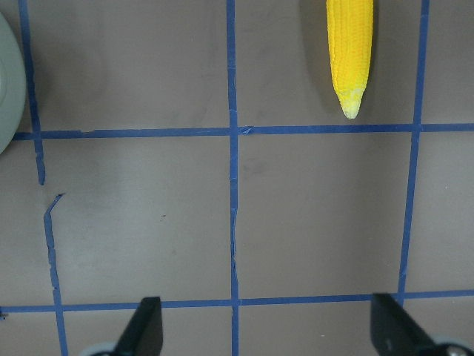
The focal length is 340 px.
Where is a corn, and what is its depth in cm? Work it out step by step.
Pixel: (349, 16)
Opposite edges: (330, 59), (369, 59)
Size in pixels = 369 - 330 = 39 px
Real size ≈ 4.3 cm
Distance from the camera = focal length × real size / size in pixels = 340 × 4.3 / 39 = 37.5 cm
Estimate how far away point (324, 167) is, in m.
0.45
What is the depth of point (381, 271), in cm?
48.5
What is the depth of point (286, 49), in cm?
41.8
